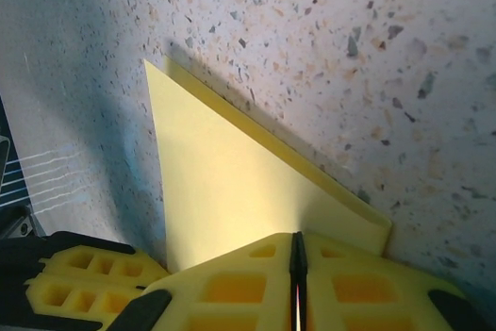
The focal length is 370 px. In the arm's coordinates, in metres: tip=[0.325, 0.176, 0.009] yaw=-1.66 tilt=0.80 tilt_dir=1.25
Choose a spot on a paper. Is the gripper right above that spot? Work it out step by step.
Paper: pixel (238, 188)
Spot straight below the gripper: (307, 245)
Error right in the image ≈ -0.029 m
Error up in the image ≈ 0.005 m
Image right, in the arm's axes = (cos(yaw), sin(yaw)) = (cos(-1.66), sin(-1.66)) = (-0.089, -0.996)
Image up, in the arm's axes = (-sin(yaw), cos(yaw)) = (0.996, -0.089)
Move = error right × image right + error up × image up = -0.029 × (-0.089, -0.996) + 0.005 × (0.996, -0.089) = (0.008, 0.028) m
New position = tip + move = (0.325, 0.176) + (0.008, 0.028) = (0.333, 0.204) m
Length of the move = √(0.008² + 0.028²) = 0.029 m
Lined up (within 0.02 m)? 0.029 ≥ 0.02, so no
